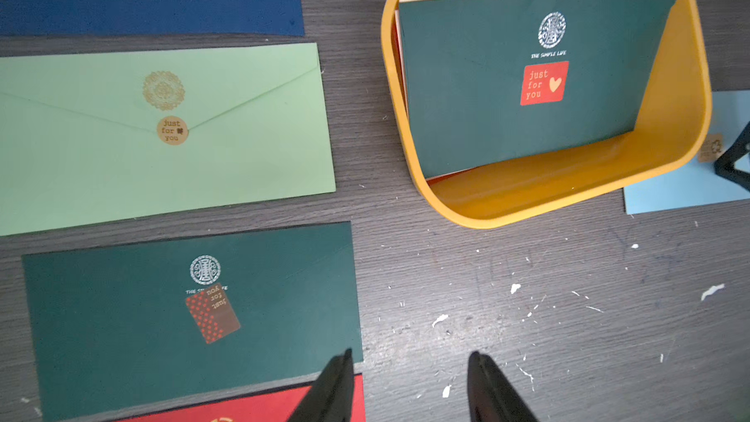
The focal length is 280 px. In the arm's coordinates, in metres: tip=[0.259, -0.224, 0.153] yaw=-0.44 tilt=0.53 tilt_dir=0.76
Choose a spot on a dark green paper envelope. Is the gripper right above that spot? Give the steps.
Dark green paper envelope: pixel (122, 351)
Going straight down, the gripper lands at: (369, 285)
Error right in the picture ≈ -0.174 m
Error up in the picture ≈ -0.036 m
Picture right, in the arm's axes = (cos(yaw), sin(yaw)) = (cos(-0.44), sin(-0.44)) = (0.905, -0.426)
Picture up, in the arm's axes = (-sin(yaw), cos(yaw)) = (0.426, 0.905)
Move = error right * picture right + error up * picture up = -0.174 * (0.905, -0.426) + (-0.036) * (0.426, 0.905) = (-0.173, 0.042) m
Target = tip + move = (0.259, -0.224) + (-0.173, 0.042) = (0.086, -0.182) m
Distance to move = sqrt((-0.173)^2 + 0.042^2) = 0.178 m
Lined up (within 0.02 m)? 0.178 >= 0.02, so no
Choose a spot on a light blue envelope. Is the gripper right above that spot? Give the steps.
Light blue envelope: pixel (687, 187)
Going straight down, the gripper lands at: (369, 285)
Error right in the picture ≈ 0.333 m
Error up in the picture ≈ 0.082 m
Picture right, in the arm's axes = (cos(yaw), sin(yaw)) = (cos(-0.44), sin(-0.44)) = (0.905, -0.426)
Picture up, in the arm's axes = (-sin(yaw), cos(yaw)) = (0.426, 0.905)
Move = error right * picture right + error up * picture up = 0.333 * (0.905, -0.426) + 0.082 * (0.426, 0.905) = (0.336, -0.068) m
Target = tip + move = (0.259, -0.224) + (0.336, -0.068) = (0.595, -0.292) m
Distance to move = sqrt(0.336^2 + (-0.068)^2) = 0.343 m
Lined up (within 0.02 m)? 0.343 >= 0.02, so no
